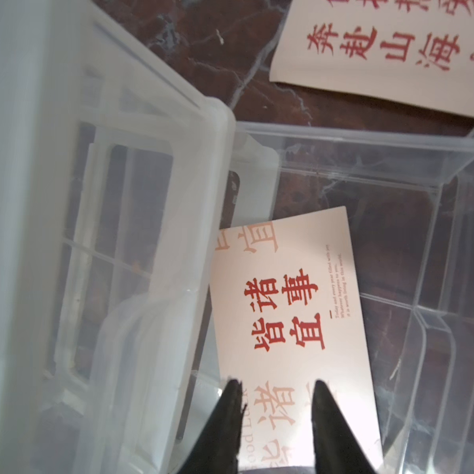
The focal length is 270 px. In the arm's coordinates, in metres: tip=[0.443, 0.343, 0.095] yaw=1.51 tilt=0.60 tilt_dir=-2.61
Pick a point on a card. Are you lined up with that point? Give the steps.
Card: pixel (287, 310)
Where the gripper would land if it went straight down: (317, 331)
Gap right in the image ≈ -0.020 m
Gap up in the image ≈ 0.011 m
Image right, in the arm's axes = (cos(yaw), sin(yaw)) = (cos(1.51), sin(1.51)) = (0.061, 0.998)
Image up, in the arm's axes = (-sin(yaw), cos(yaw)) = (-0.998, 0.061)
Move = gap right × image right + gap up × image up = -0.020 × (0.061, 0.998) + 0.011 × (-0.998, 0.061) = (-0.012, -0.019) m
Target = tip + move = (0.443, 0.343) + (-0.012, -0.019) = (0.431, 0.324) m
Length of the move = √((-0.012)² + (-0.019)²) = 0.022 m
Lined up (within 0.02 m)? 0.022 ≥ 0.02, so no
